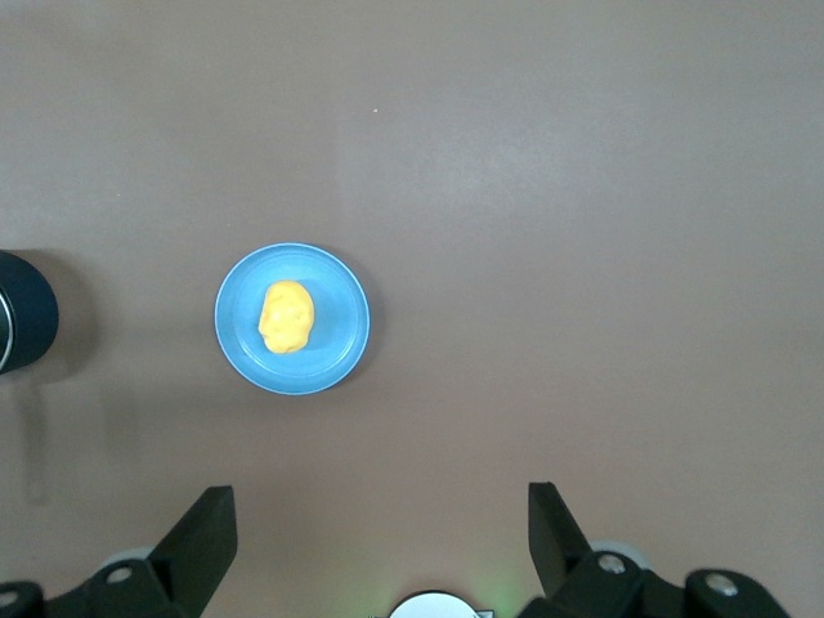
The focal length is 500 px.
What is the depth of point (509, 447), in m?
0.704
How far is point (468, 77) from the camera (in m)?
0.616
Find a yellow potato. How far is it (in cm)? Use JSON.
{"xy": [287, 314], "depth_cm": 60.2}
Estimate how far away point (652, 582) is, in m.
0.103
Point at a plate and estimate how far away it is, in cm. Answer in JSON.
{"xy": [316, 367], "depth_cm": 66.7}
